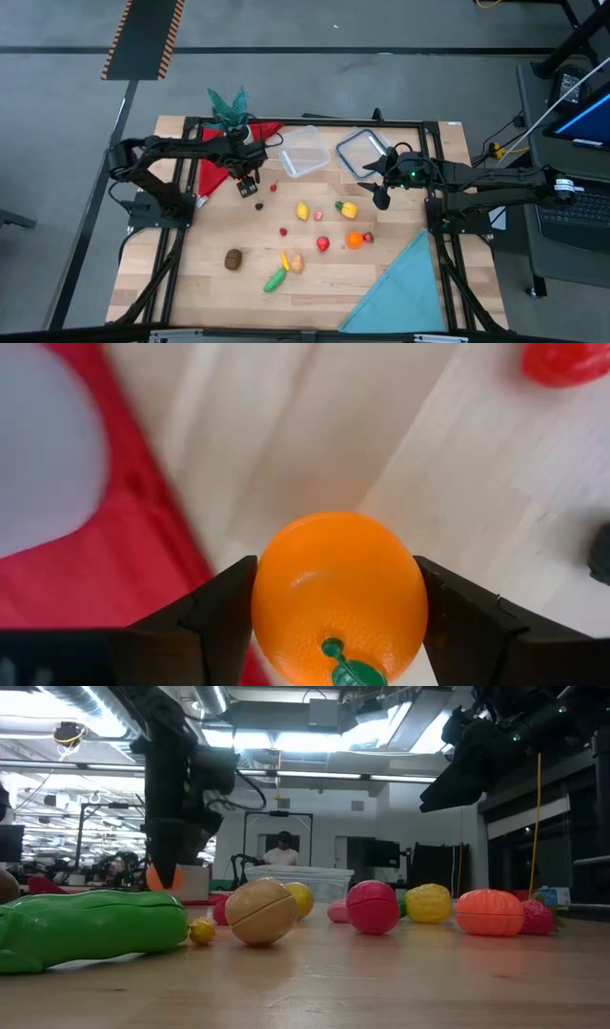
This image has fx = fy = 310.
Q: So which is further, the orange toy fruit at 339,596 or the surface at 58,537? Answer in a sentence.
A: The surface at 58,537 is farther.
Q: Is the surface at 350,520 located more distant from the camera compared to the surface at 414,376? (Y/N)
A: N
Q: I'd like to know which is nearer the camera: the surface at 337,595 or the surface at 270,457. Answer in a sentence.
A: The surface at 337,595 is the nearer one.
